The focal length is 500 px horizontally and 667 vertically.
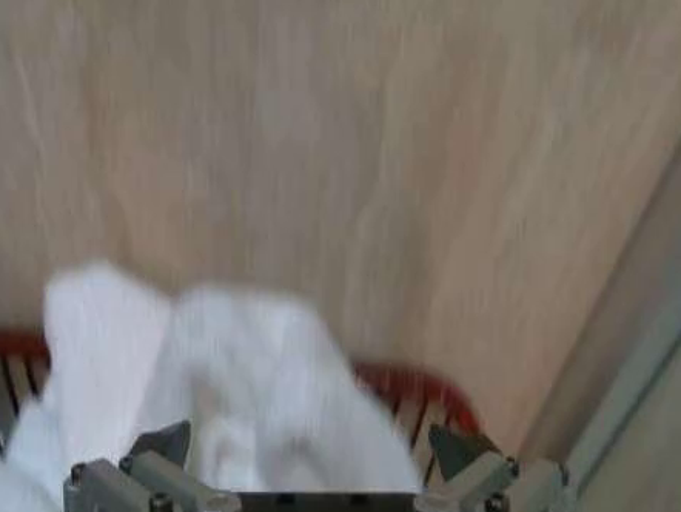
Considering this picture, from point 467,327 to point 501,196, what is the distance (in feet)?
0.25

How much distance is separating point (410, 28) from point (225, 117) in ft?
0.32

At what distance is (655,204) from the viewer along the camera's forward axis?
0.999 feet

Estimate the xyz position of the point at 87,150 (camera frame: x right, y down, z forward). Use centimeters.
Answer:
(-14.1, -4.4, 26.4)

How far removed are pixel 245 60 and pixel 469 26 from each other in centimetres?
10.9

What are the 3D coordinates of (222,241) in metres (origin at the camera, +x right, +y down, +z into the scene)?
(-0.072, -0.007, 0.300)

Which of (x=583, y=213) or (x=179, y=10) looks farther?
(x=583, y=213)

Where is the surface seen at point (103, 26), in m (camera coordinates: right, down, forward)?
(-0.116, -0.084, 0.235)

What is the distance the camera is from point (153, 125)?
26.1cm

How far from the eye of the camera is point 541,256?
1.044 feet

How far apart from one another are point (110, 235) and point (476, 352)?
9.79 inches

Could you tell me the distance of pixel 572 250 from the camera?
31.7cm

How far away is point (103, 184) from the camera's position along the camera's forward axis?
0.901 feet

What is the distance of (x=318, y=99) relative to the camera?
26.0cm

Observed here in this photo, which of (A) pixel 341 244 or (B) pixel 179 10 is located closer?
(B) pixel 179 10

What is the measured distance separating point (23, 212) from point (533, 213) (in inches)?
11.82

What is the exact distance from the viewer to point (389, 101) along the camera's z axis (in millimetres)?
263

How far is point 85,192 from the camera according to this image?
276mm

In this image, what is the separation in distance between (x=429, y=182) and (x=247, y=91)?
0.11 metres

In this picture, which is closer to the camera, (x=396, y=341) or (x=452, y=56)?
(x=452, y=56)

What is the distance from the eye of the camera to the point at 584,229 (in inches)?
12.21
